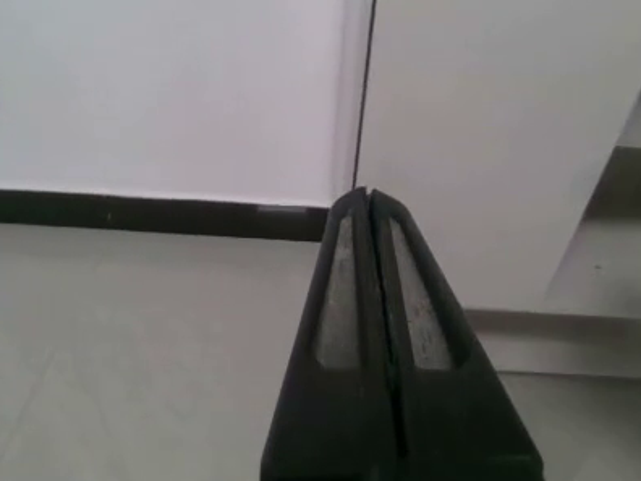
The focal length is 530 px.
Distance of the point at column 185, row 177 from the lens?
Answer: 775 mm
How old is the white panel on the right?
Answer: Can't tell from the photo.
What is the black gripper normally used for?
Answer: Grasping
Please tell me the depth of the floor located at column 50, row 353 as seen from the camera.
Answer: 674 mm
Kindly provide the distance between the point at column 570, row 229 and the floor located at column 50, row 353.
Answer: 629 mm
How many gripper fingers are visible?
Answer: Two
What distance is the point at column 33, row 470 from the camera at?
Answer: 578 mm
